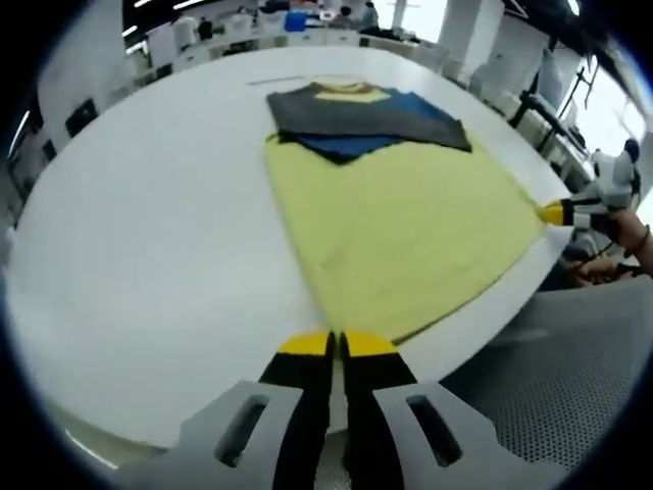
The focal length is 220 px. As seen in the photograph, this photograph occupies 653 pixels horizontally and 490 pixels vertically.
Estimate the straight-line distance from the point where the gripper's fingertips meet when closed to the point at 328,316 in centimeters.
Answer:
1.0

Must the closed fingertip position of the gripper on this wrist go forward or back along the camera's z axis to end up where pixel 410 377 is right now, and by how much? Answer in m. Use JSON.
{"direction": "back", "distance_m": 0.056}

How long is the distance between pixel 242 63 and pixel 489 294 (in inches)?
33.54

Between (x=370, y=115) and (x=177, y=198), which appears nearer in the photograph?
(x=177, y=198)

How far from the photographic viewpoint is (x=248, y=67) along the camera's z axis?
0.456 m

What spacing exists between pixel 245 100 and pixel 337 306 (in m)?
0.381

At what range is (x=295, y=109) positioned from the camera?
0.924 ft

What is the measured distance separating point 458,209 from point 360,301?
0.146 metres

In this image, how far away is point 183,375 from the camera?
10.5 centimetres

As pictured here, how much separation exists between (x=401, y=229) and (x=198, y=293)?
0.566 feet

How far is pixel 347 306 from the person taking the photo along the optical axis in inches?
5.42

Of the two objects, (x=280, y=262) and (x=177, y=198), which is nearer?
(x=280, y=262)

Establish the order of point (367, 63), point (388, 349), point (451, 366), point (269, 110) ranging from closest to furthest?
point (388, 349) → point (451, 366) → point (269, 110) → point (367, 63)

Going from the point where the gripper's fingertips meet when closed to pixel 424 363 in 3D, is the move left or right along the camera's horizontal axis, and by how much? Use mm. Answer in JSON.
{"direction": "right", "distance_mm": 68}

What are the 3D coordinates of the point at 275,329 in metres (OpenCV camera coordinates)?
(-0.039, 0.060, 0.134)

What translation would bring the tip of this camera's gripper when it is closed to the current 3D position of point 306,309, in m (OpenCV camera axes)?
(-0.016, -0.002, 0.019)

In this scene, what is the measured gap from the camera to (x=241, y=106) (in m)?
0.295

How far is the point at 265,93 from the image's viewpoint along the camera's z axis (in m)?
0.329

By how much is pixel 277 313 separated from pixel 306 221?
7.6cm

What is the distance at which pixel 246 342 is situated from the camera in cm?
12.7

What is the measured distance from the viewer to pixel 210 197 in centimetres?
18.7

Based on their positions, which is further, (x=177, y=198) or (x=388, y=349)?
(x=177, y=198)

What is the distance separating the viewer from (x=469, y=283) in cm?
15.5

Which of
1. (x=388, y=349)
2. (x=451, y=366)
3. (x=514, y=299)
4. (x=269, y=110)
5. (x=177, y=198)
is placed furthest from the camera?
(x=269, y=110)

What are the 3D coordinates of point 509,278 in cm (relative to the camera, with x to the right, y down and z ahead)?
(18.2, 4.0, 16.7)

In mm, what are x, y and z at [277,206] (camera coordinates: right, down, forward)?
(-51, -29, 187)

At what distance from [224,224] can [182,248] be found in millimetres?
47
